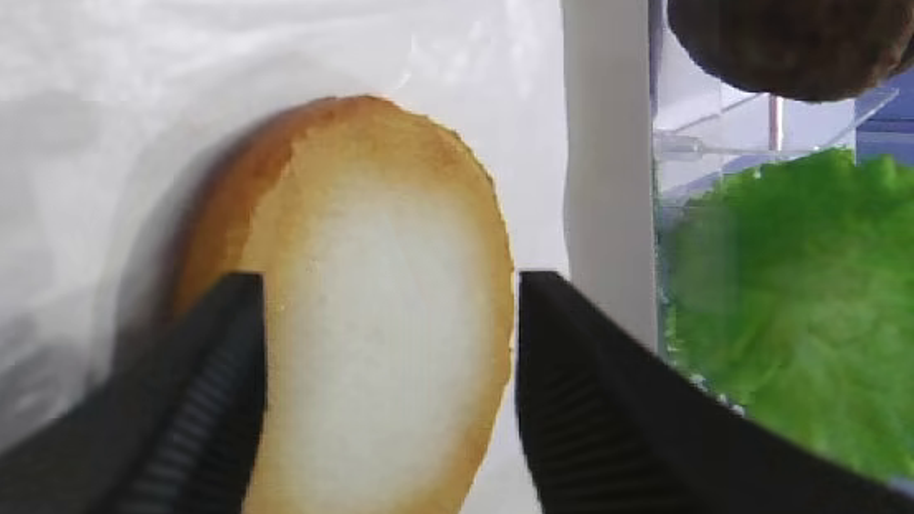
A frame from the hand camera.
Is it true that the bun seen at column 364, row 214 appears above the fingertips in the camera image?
Yes.
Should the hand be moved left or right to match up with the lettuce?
Right.
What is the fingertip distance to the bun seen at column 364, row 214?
0.041 metres.
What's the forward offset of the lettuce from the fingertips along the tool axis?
0.154 metres.
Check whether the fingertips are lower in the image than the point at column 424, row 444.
No.
